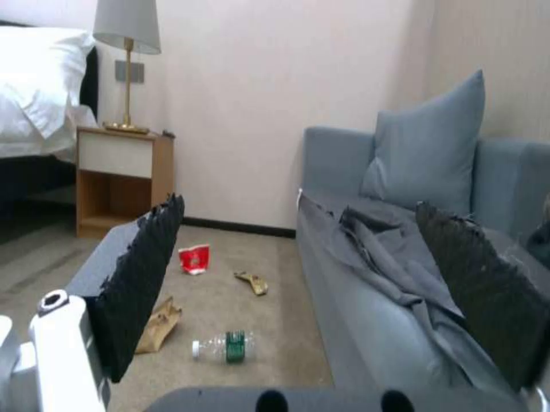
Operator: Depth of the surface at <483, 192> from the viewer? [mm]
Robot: 1115
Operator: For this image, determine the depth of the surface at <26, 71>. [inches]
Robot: 55.8
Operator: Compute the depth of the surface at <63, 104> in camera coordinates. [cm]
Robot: 122.6
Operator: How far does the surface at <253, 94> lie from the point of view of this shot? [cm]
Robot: 181.4
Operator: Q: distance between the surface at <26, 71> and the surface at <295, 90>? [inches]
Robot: 57.3
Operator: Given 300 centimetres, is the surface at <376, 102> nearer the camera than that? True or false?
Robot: true
